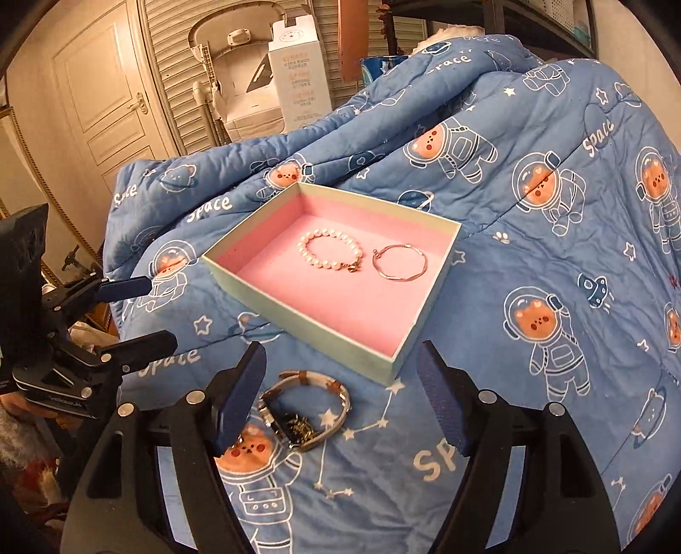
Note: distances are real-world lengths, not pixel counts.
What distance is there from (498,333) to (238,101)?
54.79 inches

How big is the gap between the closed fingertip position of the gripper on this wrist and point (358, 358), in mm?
41

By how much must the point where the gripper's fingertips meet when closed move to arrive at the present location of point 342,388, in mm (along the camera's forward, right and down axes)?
(44, 1, 44)

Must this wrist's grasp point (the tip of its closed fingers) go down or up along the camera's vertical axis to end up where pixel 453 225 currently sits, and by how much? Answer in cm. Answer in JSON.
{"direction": "up", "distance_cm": 8.2}

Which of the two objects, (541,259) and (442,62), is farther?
(442,62)

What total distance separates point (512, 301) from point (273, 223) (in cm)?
27.1

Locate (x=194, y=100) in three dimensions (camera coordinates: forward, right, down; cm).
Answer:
(98.5, -76.0, -90.8)

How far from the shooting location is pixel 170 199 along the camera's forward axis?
0.994 feet

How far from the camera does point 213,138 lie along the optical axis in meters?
1.057

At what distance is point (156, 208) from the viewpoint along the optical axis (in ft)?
0.976

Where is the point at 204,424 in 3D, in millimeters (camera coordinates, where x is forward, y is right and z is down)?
(62, -41, 45)

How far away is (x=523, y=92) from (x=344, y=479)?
0.401 m

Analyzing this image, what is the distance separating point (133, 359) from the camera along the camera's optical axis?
110 millimetres

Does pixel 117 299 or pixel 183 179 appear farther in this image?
pixel 183 179

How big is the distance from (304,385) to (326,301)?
8.2 centimetres

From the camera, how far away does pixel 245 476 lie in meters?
0.135

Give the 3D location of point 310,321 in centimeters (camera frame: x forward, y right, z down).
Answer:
(16.9, -2.0, 3.1)

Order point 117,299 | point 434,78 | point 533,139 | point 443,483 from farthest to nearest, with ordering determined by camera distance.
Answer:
point 434,78 → point 533,139 → point 117,299 → point 443,483

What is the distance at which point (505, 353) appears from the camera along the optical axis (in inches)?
6.85

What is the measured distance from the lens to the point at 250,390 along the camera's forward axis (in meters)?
0.088

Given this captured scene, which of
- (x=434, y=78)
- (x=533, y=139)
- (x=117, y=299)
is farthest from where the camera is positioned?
(x=434, y=78)

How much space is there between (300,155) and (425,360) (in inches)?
12.65

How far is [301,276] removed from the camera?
264mm

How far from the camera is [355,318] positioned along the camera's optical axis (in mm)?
224

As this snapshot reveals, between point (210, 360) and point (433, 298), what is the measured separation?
0.659ft

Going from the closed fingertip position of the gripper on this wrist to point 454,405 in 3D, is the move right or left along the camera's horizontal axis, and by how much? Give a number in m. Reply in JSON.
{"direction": "right", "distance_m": 0.035}

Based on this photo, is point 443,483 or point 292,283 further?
point 292,283
